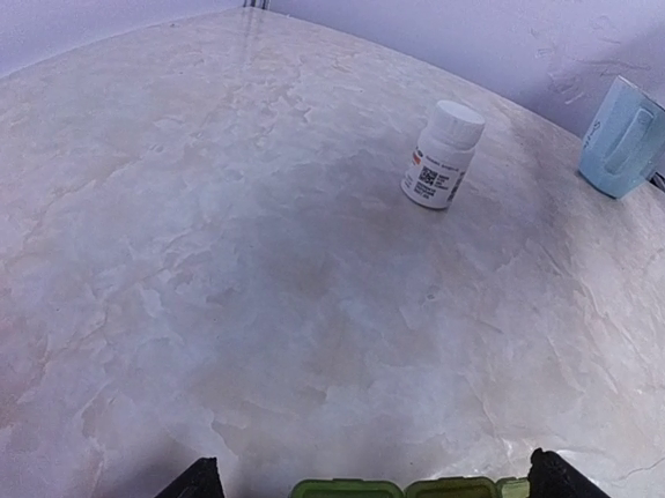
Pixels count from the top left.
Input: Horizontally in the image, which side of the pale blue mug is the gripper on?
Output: left
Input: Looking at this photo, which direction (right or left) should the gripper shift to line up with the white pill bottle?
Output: right
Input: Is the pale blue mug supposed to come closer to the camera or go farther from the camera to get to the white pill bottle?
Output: closer
